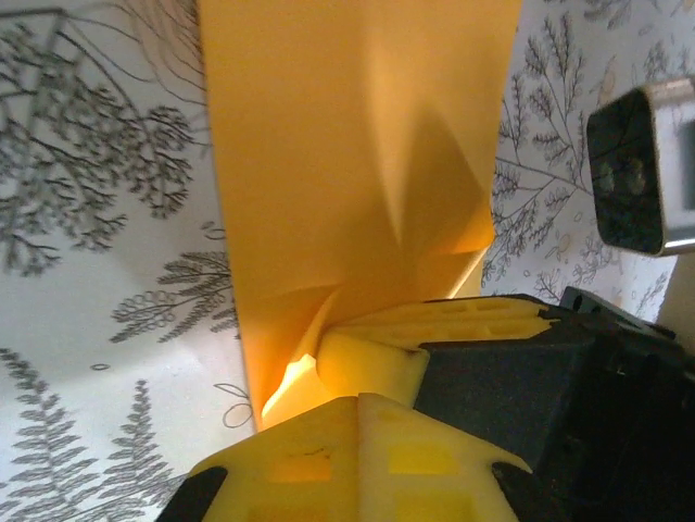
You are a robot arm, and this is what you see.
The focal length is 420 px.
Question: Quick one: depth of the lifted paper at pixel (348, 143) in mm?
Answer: ~113 millimetres

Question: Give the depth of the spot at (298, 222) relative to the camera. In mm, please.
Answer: ~111 millimetres

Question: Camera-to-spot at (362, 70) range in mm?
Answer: ~108 millimetres

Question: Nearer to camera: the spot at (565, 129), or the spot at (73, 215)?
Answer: the spot at (73, 215)

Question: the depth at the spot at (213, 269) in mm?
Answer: ~103 millimetres

